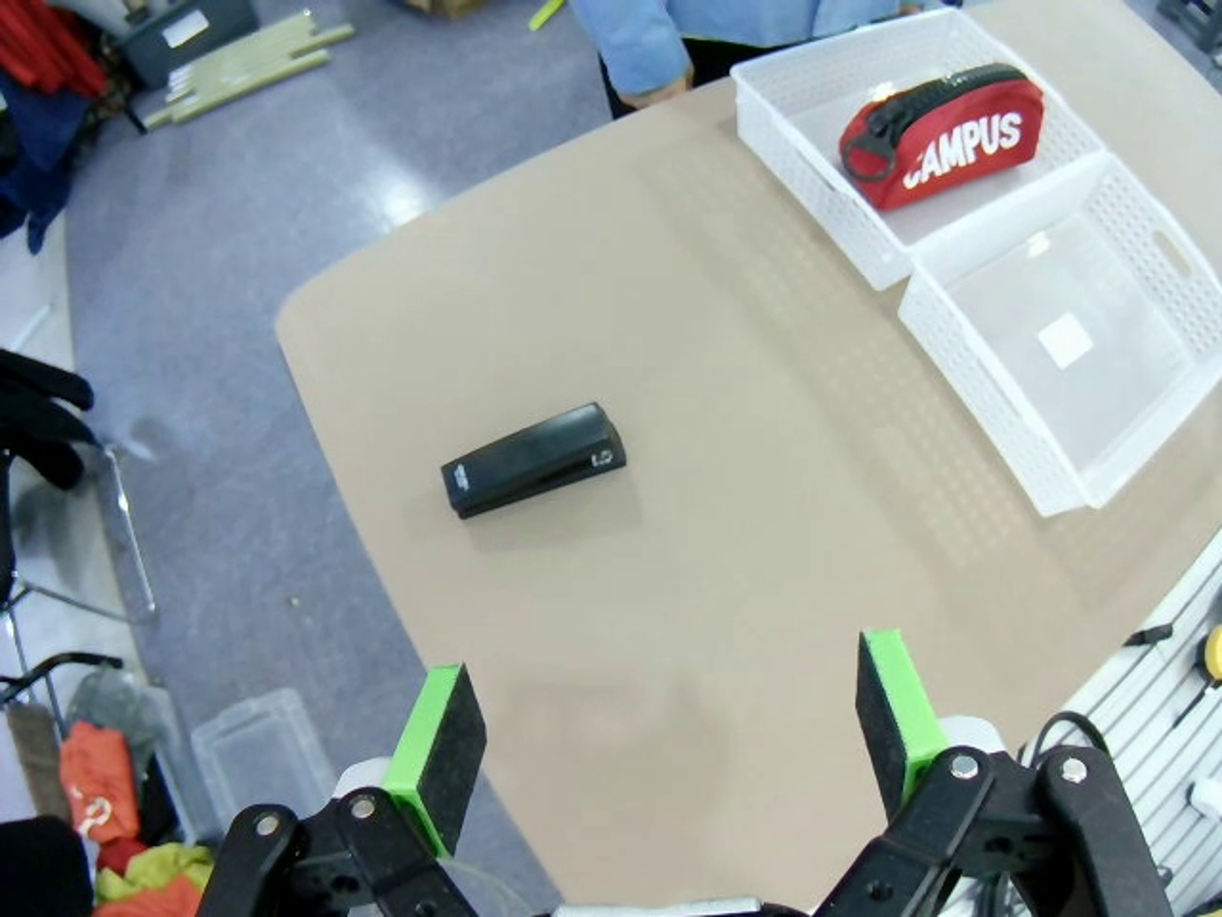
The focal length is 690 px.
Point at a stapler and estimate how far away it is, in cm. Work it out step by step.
Position in the image: (537, 461)
Opposite edges: (446, 488), (617, 432)
Size in the image = sqrt((617 - 446)**2 + (488 - 432)**2) = 180 px
True size ~ 11.5 cm
Distance = focal length * true size / size in the image = 690 * 11.5 / 180 = 44.1 cm
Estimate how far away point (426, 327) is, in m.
0.512
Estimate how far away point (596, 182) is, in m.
0.547
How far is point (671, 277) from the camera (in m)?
0.515
